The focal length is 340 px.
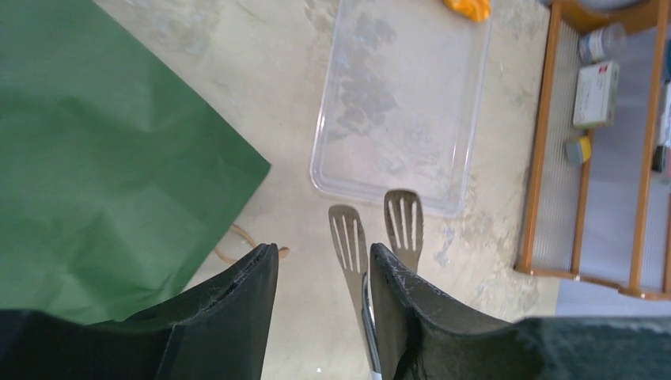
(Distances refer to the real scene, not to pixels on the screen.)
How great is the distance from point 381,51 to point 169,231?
0.33m

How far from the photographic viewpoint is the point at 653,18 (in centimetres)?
55.1

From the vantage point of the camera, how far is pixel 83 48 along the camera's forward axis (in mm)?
183

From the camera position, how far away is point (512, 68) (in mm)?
552

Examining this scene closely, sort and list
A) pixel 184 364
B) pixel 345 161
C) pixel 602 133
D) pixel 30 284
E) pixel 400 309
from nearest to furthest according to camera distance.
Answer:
pixel 184 364 → pixel 400 309 → pixel 30 284 → pixel 345 161 → pixel 602 133

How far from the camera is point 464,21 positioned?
0.49 meters

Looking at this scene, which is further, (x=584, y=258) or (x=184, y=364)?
(x=584, y=258)

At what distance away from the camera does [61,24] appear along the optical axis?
178 mm

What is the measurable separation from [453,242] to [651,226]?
31.0 centimetres

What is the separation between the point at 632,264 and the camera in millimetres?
483

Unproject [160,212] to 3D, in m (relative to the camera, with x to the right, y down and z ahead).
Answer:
(-0.102, 0.011, 0.192)

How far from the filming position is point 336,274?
40.7 centimetres

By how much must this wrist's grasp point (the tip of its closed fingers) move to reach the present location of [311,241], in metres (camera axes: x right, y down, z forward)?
(-0.025, 0.031, 0.238)

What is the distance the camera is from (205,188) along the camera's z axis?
20.7 centimetres

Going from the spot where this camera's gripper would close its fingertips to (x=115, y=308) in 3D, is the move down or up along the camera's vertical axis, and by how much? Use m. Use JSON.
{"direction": "down", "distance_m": 0.038}

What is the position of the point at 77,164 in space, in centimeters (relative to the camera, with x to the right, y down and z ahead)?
(-13.9, -1.5, 17.7)

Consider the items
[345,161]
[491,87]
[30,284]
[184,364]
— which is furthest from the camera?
[491,87]

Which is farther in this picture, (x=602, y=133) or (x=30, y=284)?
(x=602, y=133)

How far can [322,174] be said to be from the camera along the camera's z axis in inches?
15.27

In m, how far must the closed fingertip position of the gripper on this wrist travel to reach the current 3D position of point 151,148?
0.12

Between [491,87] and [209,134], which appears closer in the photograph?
[209,134]

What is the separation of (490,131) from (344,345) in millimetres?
384

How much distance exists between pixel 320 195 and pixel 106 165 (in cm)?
23.2

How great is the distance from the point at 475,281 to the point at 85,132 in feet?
1.74

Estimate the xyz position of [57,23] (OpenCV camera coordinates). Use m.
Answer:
(-0.148, -0.089, 0.177)

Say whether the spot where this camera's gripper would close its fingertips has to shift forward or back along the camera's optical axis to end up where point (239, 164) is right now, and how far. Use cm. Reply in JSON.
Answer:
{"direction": "forward", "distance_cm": 7.5}

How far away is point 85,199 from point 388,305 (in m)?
0.17
